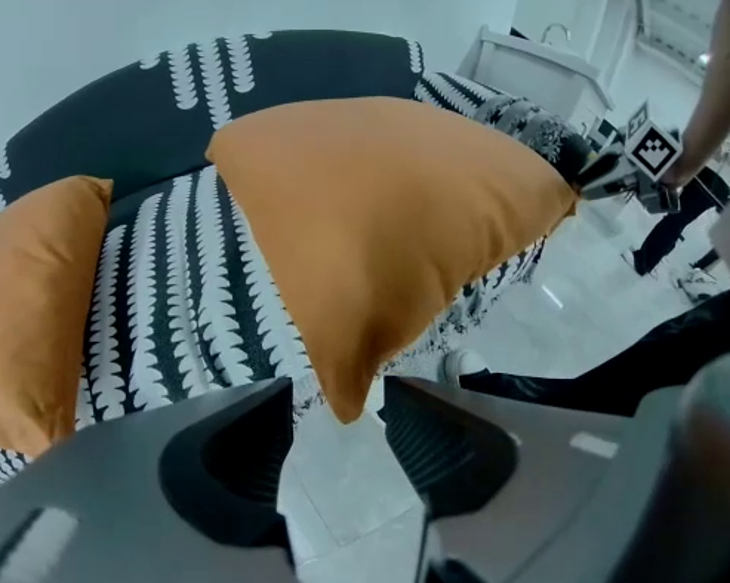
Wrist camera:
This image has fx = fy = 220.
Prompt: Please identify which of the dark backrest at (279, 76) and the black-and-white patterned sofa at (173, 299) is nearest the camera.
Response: The black-and-white patterned sofa.

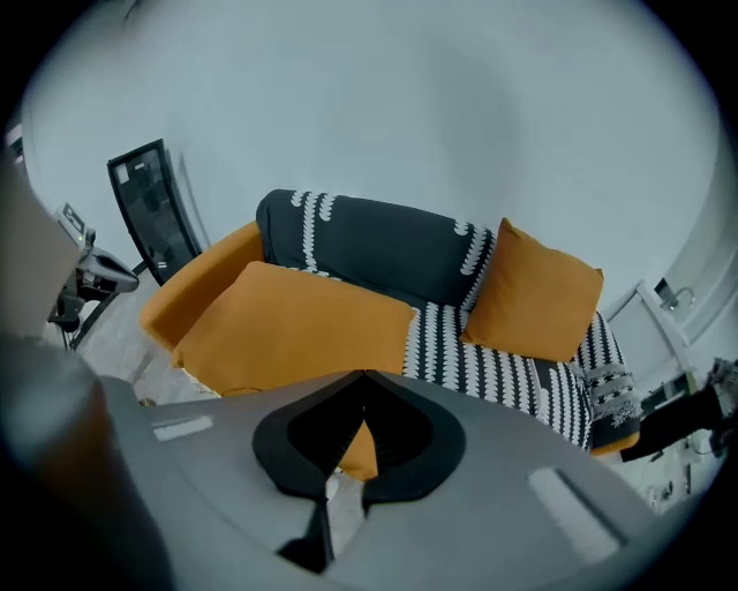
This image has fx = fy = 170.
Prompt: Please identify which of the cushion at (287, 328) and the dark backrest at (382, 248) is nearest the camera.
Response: The cushion.

